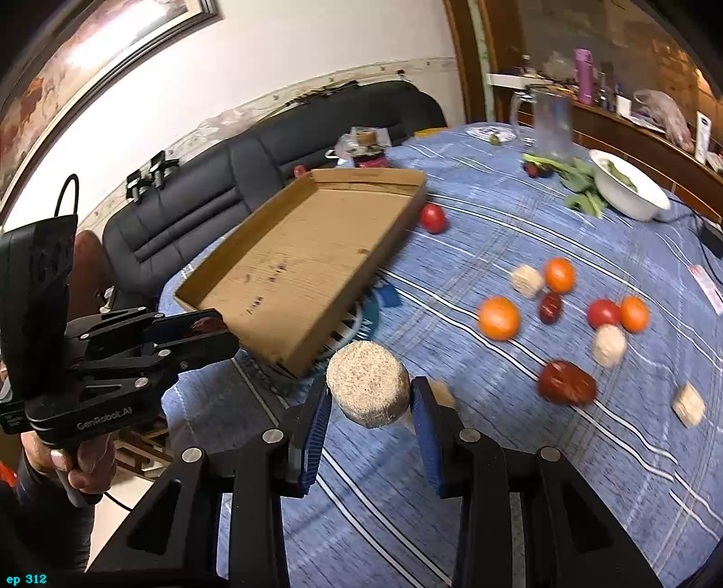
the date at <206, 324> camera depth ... 161 mm
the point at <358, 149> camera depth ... 422 mm
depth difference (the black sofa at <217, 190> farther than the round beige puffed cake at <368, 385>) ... 889 mm
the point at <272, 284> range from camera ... 298 mm
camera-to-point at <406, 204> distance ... 292 mm
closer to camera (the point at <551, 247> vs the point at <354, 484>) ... the point at <354, 484>
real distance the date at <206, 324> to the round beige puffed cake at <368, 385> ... 123 mm
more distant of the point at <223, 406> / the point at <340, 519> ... the point at <223, 406>
